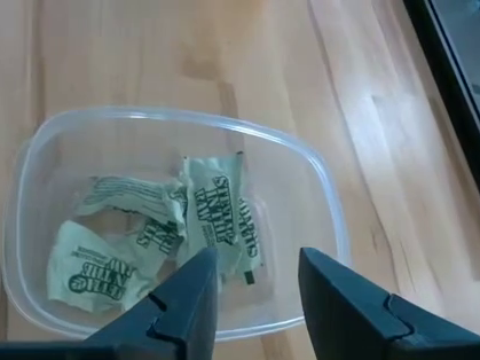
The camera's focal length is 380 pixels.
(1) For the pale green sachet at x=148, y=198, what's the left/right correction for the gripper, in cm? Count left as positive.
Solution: 5.0
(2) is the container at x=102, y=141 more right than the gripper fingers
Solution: Nope
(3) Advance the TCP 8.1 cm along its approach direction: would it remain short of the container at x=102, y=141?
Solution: Yep
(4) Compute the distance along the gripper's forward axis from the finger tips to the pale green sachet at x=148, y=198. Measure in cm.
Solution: 7.0
